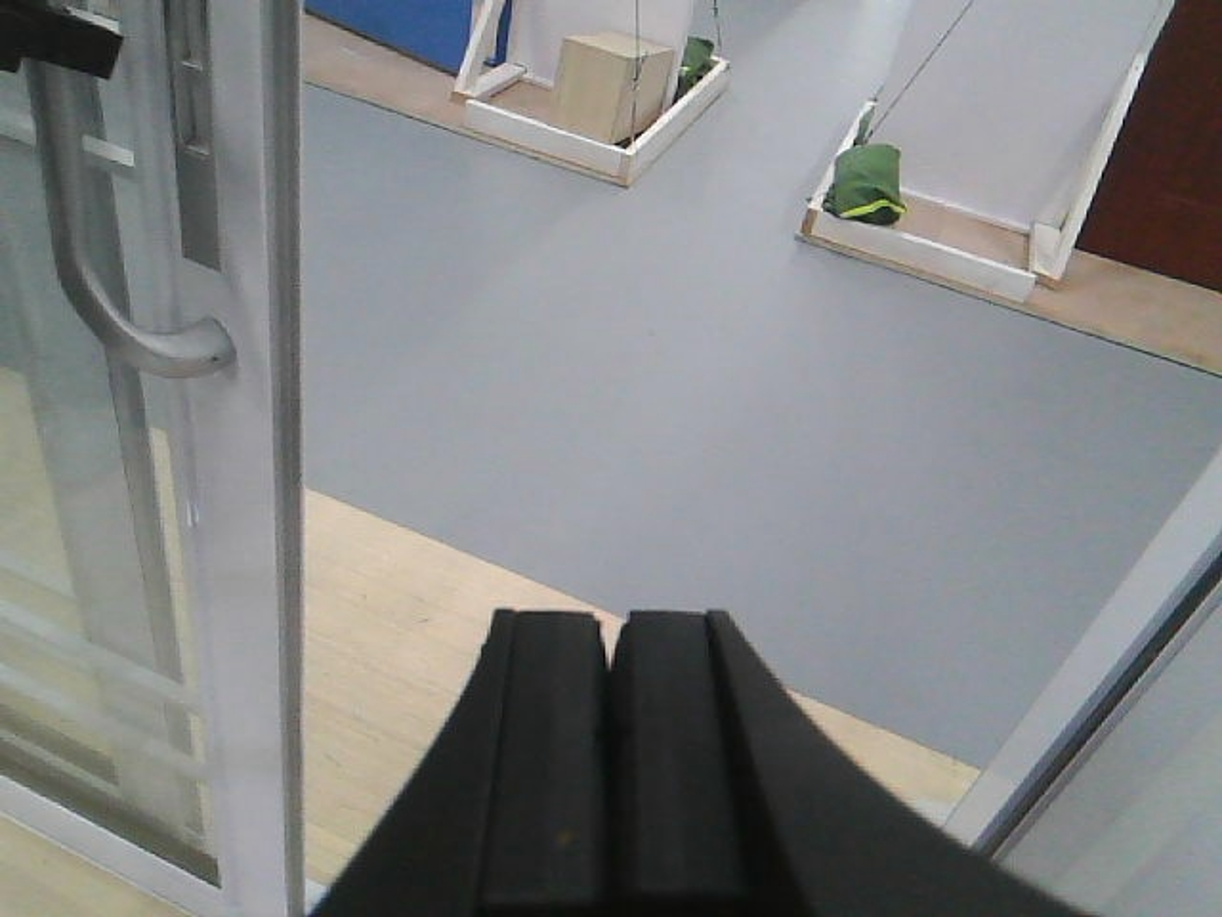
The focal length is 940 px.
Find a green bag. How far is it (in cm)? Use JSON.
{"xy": [869, 186], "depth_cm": 261.4}
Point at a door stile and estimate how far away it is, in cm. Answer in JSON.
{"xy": [254, 480], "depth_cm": 60.7}
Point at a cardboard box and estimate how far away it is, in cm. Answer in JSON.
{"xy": [615, 86], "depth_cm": 267.3}
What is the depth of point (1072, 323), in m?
2.559
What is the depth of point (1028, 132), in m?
2.873
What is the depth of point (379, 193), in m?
2.413
